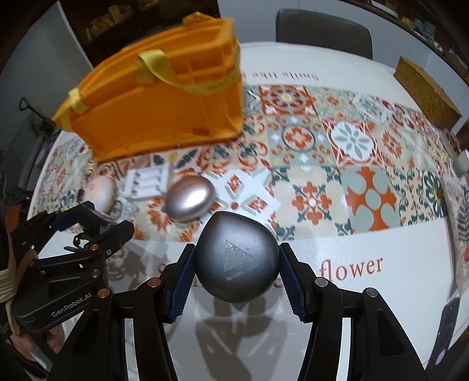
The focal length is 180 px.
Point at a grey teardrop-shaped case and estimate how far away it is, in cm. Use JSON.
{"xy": [236, 251], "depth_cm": 10.0}
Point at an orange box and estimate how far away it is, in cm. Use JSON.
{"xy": [170, 90], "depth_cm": 16.3}
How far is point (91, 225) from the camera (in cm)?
12.4
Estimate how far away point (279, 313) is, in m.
0.16
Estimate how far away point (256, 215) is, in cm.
20.4
